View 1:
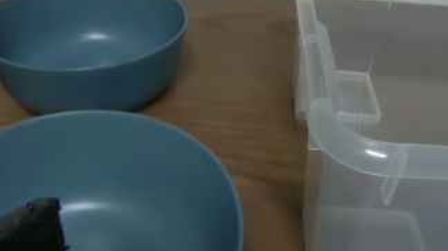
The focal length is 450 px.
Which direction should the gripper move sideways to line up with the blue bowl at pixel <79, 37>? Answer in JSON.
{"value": "left"}
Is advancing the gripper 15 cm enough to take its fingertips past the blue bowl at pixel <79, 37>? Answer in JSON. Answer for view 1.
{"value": false}
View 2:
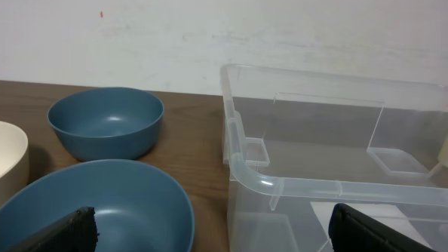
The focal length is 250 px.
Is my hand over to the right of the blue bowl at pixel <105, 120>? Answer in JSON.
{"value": true}
